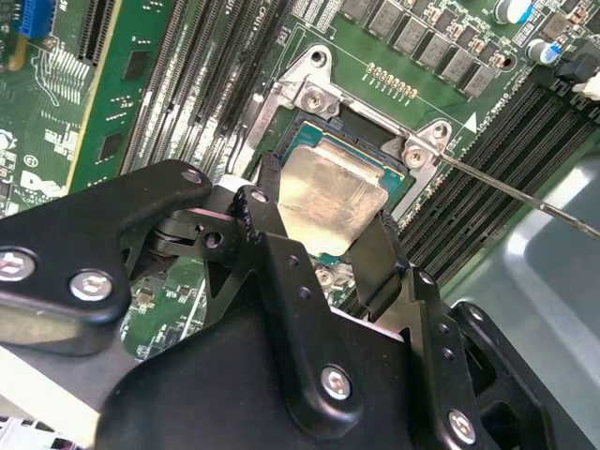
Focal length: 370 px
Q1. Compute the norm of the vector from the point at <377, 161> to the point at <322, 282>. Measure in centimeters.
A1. Roughly 6.5 cm.

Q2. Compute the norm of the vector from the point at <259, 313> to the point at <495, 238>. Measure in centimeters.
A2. Roughly 14.2 cm.

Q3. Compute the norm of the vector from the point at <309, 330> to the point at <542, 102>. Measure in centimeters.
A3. Roughly 13.2 cm.

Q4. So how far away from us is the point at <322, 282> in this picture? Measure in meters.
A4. 0.179 m or so.

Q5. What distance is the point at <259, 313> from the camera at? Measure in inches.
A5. It's roughly 3.0 in from the lens.

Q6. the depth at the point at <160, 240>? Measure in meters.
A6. Close to 0.097 m.

